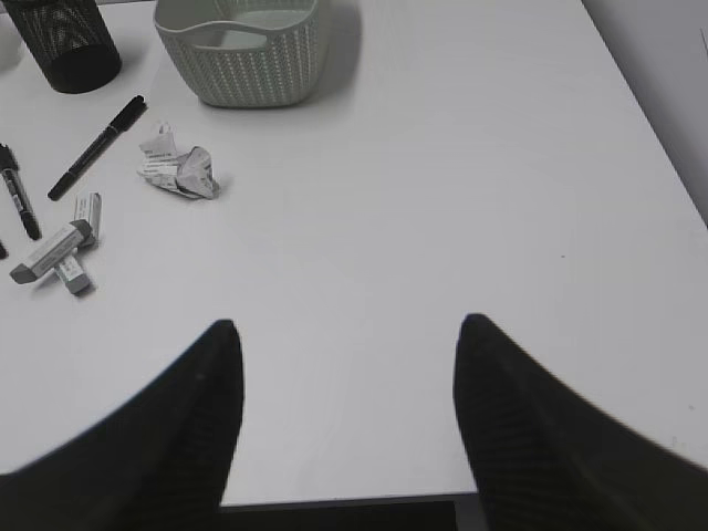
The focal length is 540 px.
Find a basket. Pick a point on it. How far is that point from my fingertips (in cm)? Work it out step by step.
Where the fingertips would meet: pixel (350, 358), depth ≈ 12.1 cm
Basket: pixel (241, 50), depth ≈ 46.9 cm
Forward = object depth - fingertip depth = 46.9 - 12.1 = 34.8 cm
Right of the fingertips ≈ -9.7 cm
Down from the fingertips ≈ -19.2 cm
Total distance = √(forward² + right² + down²) = √(34.8² + (-9.7)² + (-19.2)²) = 40.9 cm
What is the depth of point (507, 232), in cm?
42.5
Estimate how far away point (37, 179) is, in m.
0.496
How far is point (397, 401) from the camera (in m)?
0.349
